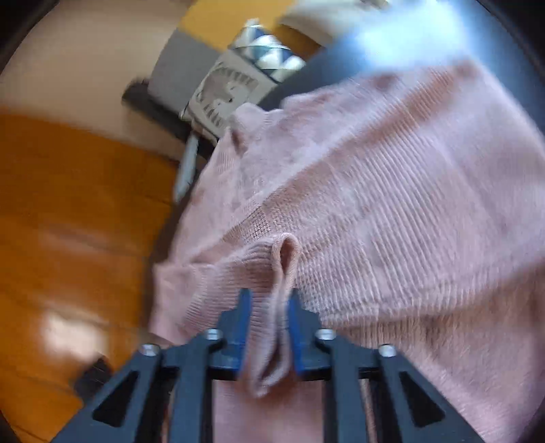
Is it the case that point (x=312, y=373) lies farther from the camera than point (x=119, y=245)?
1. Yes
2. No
2.
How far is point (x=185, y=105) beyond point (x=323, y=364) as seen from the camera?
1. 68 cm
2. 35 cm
1.
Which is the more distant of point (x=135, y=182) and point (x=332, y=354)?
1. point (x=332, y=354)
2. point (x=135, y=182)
2.
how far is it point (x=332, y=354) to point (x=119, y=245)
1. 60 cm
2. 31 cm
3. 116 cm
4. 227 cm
3.
